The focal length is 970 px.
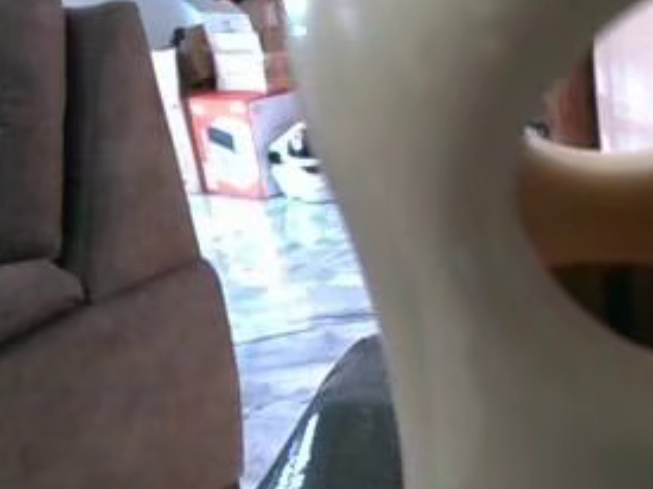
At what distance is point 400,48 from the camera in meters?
0.053

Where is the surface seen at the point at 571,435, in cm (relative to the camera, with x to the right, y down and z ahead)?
(1.5, 1.2, 5.7)

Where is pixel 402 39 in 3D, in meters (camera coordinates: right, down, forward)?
(0.004, -0.011, 0.053)

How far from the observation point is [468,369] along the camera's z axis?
60 mm

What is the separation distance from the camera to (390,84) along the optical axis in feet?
0.178

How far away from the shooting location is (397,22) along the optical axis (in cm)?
5.3

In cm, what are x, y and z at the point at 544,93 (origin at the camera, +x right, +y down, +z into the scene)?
(1.2, -0.8, 5.3)

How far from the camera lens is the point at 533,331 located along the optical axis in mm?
57

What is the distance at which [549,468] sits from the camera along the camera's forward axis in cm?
5.8

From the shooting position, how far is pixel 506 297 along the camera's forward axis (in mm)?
57

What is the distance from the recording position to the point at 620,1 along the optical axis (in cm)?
5.2

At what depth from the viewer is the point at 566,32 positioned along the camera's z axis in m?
0.051
